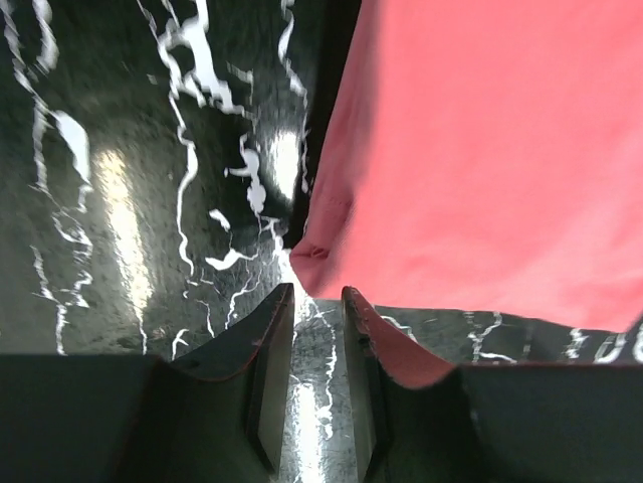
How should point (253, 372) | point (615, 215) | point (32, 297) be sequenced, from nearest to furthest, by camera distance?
point (253, 372), point (32, 297), point (615, 215)

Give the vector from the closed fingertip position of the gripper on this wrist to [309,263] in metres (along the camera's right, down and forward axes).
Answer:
(-0.004, -0.012, 0.014)

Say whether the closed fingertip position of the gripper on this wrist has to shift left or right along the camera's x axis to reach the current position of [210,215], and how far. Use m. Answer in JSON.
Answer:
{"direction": "left", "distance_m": 0.050}

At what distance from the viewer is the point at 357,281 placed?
167 mm

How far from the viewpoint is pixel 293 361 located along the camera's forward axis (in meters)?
0.22

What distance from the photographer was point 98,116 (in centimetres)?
15.4

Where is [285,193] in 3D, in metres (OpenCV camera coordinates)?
(-0.018, -0.024, 0.185)

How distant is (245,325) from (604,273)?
215 millimetres

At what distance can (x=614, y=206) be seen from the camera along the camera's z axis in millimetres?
200

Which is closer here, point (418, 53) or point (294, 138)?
point (418, 53)

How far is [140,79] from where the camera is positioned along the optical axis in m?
0.15

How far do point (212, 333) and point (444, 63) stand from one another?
0.16m

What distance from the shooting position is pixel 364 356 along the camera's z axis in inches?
3.25

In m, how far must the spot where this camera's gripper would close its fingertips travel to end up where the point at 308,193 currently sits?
0.06

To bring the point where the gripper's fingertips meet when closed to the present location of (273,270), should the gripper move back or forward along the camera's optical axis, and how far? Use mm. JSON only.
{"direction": "forward", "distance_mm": 48}

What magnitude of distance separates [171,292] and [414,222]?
0.12m

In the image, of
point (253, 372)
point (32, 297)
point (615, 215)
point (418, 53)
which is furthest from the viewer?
point (615, 215)

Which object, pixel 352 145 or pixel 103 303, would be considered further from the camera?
pixel 103 303

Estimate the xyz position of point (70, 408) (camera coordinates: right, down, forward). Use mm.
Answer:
(-21, 13, 32)

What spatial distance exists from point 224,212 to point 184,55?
0.07 metres

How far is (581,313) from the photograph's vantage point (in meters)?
0.23

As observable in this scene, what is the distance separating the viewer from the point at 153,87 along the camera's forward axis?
15.5 centimetres

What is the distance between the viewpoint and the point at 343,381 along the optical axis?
0.23 m

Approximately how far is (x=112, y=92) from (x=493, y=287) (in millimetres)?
192

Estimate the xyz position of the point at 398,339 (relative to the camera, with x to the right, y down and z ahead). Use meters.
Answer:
(0.018, 0.022, 0.092)

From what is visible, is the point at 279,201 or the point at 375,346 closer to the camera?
the point at 375,346
